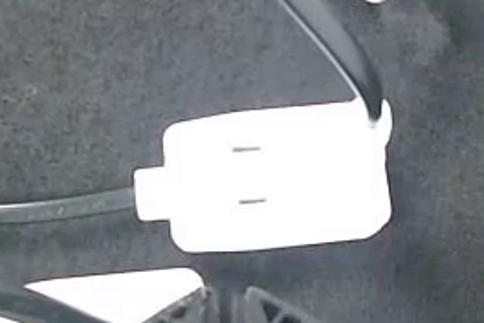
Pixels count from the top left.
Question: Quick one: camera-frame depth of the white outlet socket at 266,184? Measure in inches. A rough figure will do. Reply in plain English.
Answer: The white outlet socket at 266,184 is at a depth of 7 inches.

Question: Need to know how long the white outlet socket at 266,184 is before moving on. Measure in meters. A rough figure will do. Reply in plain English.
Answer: A ruler laid along the white outlet socket at 266,184 would read about 0.06 meters.

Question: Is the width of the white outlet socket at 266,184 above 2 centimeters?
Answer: yes

